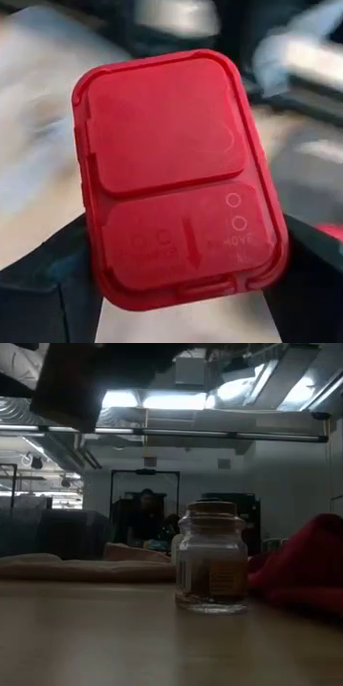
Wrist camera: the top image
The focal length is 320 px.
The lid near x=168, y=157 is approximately 4.9 cm in width.
